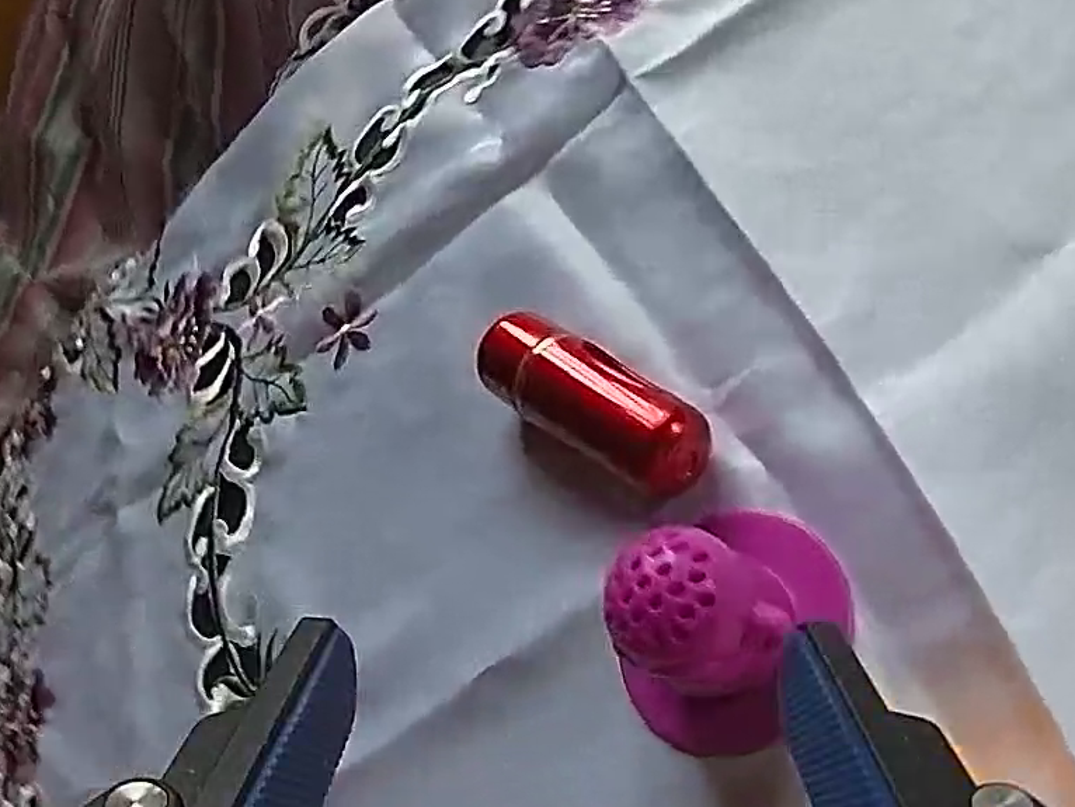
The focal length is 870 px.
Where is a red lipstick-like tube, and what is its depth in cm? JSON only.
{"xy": [569, 386], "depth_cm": 21.6}
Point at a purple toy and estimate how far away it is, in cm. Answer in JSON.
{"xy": [702, 608], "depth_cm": 15.5}
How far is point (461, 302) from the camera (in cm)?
28.2
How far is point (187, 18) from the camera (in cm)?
48.5
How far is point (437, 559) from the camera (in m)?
0.244
